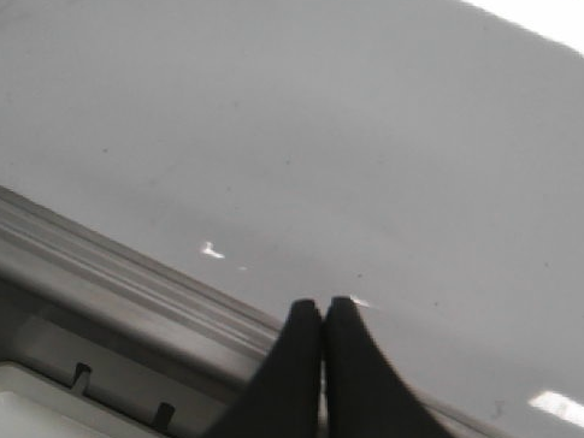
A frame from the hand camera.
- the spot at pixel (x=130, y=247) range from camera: 16.0 centimetres
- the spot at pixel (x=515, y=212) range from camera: 16.5 centimetres
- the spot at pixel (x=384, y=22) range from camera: 16.6 centimetres
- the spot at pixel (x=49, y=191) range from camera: 16.2 centimetres
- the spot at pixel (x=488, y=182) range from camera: 16.5 centimetres
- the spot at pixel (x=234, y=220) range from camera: 16.5 centimetres
